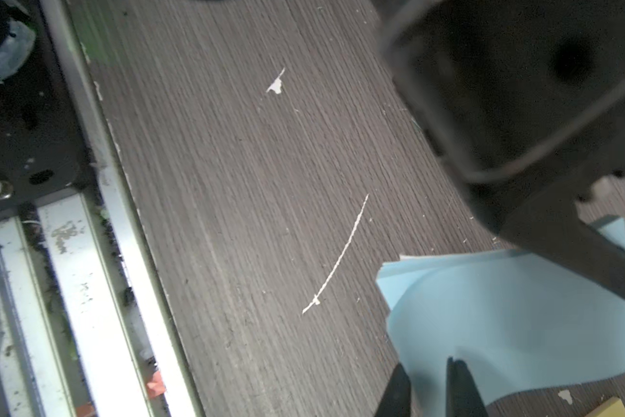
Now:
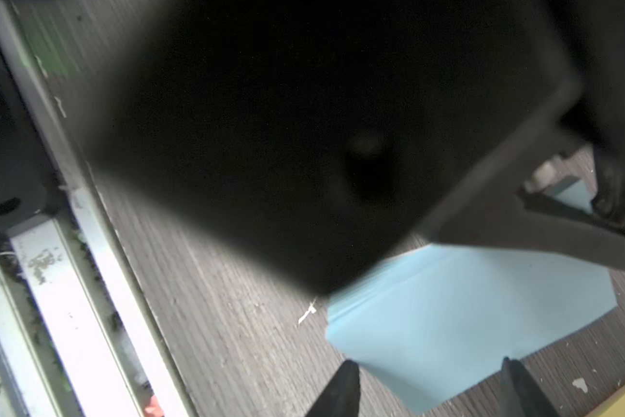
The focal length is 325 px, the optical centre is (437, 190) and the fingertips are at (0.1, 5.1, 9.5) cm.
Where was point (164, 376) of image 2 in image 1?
[170, 353]
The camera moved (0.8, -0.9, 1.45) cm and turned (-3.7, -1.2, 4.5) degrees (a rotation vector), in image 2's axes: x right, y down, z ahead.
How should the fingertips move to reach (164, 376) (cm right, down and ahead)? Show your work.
Match in image 1: (170, 353)
Lens distortion: small
With the camera's turn undone = (170, 353) rotated by (3.7, 1.2, -4.5) degrees = (201, 344)
Parallax in x = 201 - 164 = 37 px
Pixels from centre = 201 - 437 = -236 px
Depth = (focal length * move right - pixels from centre * move ahead) / parallax = (325 * 0.8 - (-236) * 1.45) / 37 = (260 - (-342.2)) / 37 = 602.2 / 37 = 16.3 cm
Right of the camera ≈ -13.7 cm
Down from the camera ≈ 8.7 cm
From the fingertips = (right, down, depth) - fingertips = (-13.7, 8.7, 16.3) - (0.1, 5.1, 9.5) = (-13.8, 3.6, 6.8) cm
Is that point where the fingertips would close? no
